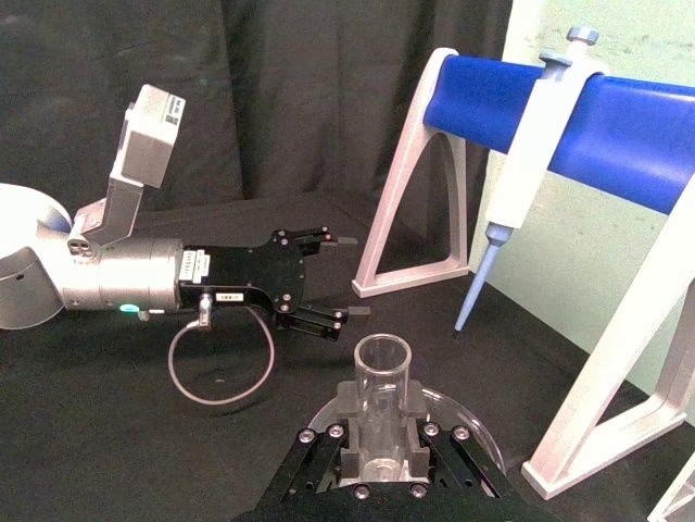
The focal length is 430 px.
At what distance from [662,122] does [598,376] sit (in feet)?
0.523

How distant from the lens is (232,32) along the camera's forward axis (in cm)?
63.4

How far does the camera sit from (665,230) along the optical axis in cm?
23.8

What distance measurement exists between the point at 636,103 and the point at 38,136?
699mm

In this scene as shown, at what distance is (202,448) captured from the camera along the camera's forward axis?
328mm

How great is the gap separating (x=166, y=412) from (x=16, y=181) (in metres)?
0.477

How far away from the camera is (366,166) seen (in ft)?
2.703

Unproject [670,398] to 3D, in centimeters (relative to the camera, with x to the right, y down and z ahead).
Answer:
(27.0, 11.4, 35.4)

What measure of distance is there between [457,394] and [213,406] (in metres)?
0.219

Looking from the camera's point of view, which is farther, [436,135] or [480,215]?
[480,215]

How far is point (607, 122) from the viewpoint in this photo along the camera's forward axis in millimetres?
279

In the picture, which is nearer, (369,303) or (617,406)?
(617,406)

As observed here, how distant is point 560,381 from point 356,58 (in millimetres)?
585

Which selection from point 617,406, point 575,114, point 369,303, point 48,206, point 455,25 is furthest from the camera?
point 455,25

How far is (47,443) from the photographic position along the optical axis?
0.324 m

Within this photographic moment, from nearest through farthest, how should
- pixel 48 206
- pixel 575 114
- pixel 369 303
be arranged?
pixel 575 114 < pixel 48 206 < pixel 369 303

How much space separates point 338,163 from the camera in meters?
0.812

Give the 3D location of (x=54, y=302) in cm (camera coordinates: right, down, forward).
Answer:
(-21.9, 3.1, 31.8)

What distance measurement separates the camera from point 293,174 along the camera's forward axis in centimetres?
79.3

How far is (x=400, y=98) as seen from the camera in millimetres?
773

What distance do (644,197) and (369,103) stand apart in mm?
580

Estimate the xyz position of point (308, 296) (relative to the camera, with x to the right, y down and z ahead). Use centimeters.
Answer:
(-4.5, 4.1, 51.2)

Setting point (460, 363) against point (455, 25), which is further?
point (455, 25)
